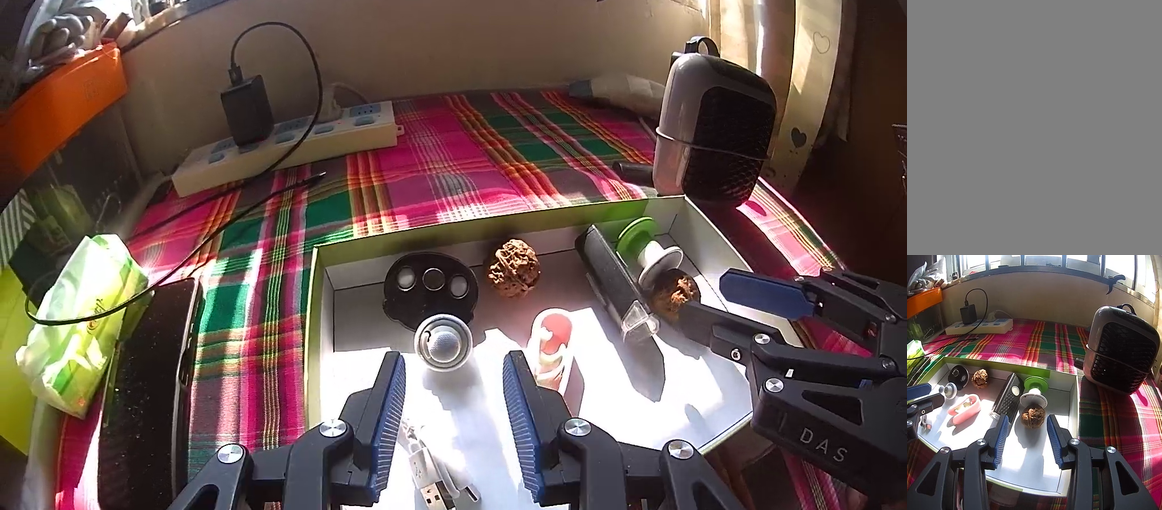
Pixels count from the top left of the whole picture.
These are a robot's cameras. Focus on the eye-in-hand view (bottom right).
- farther item, the point at <1046, 490> vs the pink case located at <965, 408>: the pink case located at <965, 408>
- the black grater-like bar located at <1008, 397> depth from viewpoint: 0.148 meters
- the point at <1003, 366> depth: 0.183 meters
- the point at <1131, 348> to the black grater-like bar located at <1008, 397> straight line: 0.180 meters
- viewer distance to the point at <1125, 327>: 0.121 meters
- the point at <1131, 348> camera range: 0.131 meters
- the point at <964, 329> vs the point at <1024, 474> farther: the point at <964, 329>
- camera range to the point at <940, 387>: 0.147 meters
